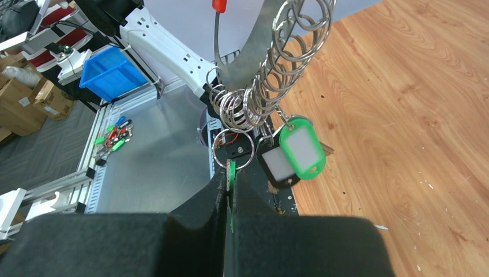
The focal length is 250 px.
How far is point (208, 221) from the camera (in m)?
0.065
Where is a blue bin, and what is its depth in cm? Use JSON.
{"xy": [111, 75], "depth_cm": 85.8}
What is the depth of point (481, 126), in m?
0.404
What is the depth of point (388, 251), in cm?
35.7
